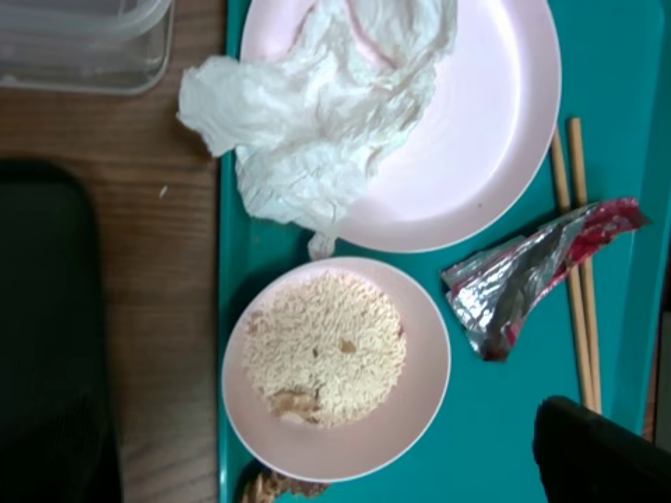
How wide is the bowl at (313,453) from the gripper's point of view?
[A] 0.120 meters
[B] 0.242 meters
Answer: [A] 0.120 meters
